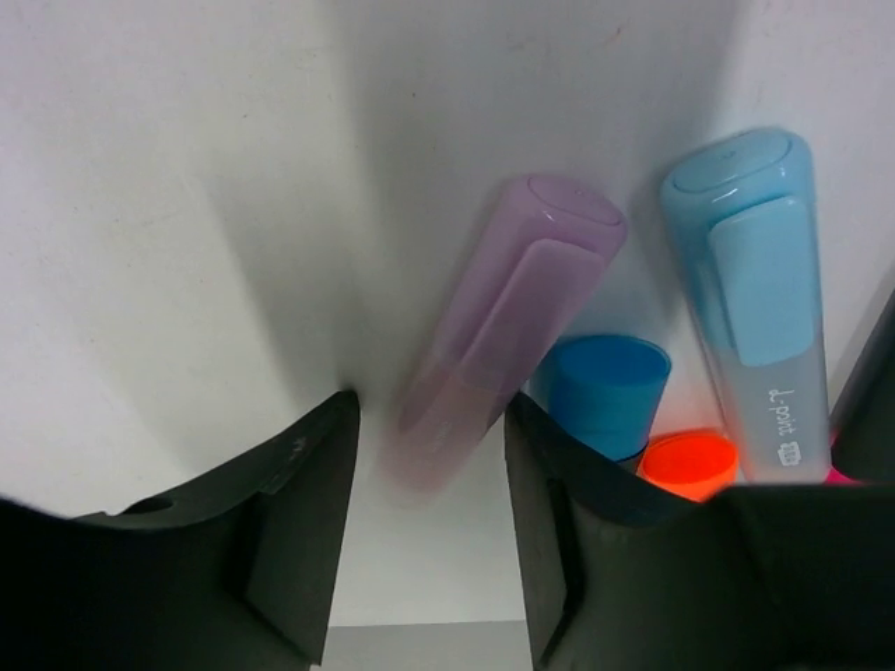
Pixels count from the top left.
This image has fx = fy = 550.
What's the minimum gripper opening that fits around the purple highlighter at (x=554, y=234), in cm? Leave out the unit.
2.3
